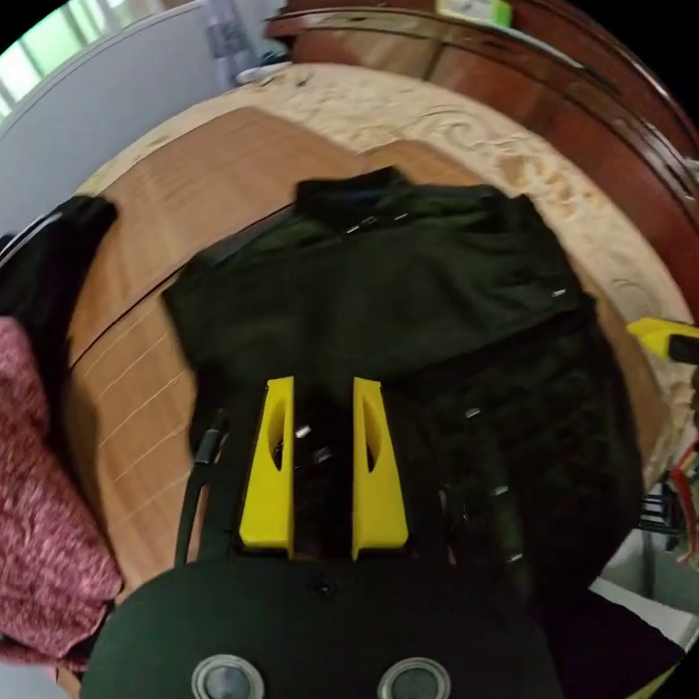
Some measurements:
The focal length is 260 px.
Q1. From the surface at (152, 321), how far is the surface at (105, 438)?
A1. 19.4 cm

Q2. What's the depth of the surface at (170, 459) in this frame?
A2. 25.1 cm

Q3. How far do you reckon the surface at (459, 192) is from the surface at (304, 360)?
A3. 40.7 cm

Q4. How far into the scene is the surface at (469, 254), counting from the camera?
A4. 34.9 cm

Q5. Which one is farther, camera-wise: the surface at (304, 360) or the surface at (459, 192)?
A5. the surface at (459, 192)

